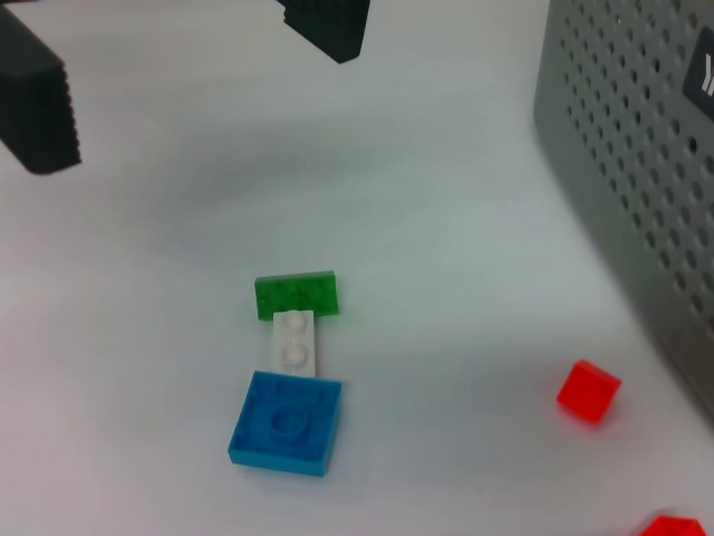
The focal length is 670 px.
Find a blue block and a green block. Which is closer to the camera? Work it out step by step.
Blue block: at (286, 424), depth ≈ 22.5 cm
Green block: at (301, 290), depth ≈ 26.4 cm
Compare the depths: 22.5 < 26.4
Closer to the camera: blue block
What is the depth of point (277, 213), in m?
0.313
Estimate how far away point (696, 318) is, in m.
0.226
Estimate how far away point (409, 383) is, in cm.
24.9
